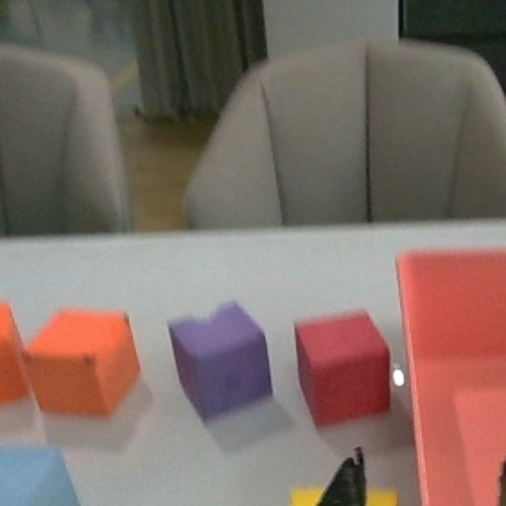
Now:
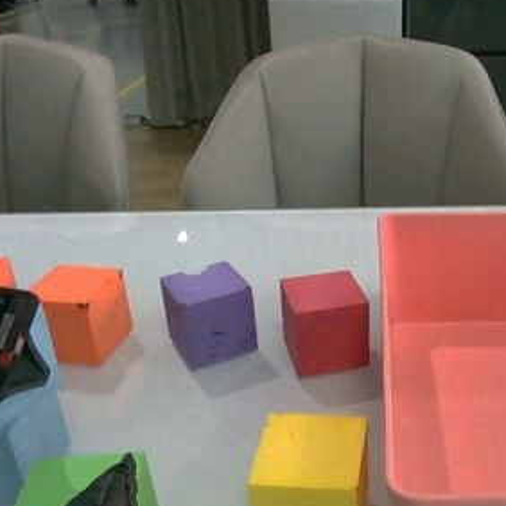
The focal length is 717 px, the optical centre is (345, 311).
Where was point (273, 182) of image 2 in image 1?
[277, 196]
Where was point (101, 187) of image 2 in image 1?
[100, 207]
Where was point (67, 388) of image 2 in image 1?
[75, 447]
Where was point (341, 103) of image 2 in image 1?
[346, 111]
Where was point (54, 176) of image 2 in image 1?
[51, 195]
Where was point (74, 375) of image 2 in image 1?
[81, 431]
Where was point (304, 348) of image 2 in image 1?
[322, 399]
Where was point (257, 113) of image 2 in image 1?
[259, 125]
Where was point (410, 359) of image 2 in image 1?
[432, 404]
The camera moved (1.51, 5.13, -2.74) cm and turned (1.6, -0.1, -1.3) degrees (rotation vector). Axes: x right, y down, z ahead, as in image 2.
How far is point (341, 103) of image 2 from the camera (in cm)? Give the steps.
Same point in image 1: (346, 111)
Lens distortion: small
Without the rotation = (346, 111) rotated by (-1.6, 0.1, 1.3) degrees = (352, 133)
Disparity in y = 133 - 103 = 30 px
Pixels from centre = 133 - 311 = -178 px
Depth = (focal length * move down - pixels from centre * move ahead) / disparity = (717 * 5.13 - (-178) * (-2.74)) / 30 = (3678.21 - 487.72) / 30 = 3190.49 / 30 = 106.3 cm
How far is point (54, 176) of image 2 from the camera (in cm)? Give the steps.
Same point in image 1: (51, 195)
Lens distortion: small
Without the rotation = (51, 195) rotated by (-1.6, 0.1, 1.3) degrees = (56, 209)
Disparity in y = 209 - 176 = 33 px
Pixels from centre = 209 - 311 = -102 px
Depth = (focal length * move down - pixels from centre * move ahead) / disparity = (717 * 5.13 - (-102) * (-2.74)) / 33 = (3678.21 - 279.48) / 33 = 3398.73 / 33 = 103.0 cm
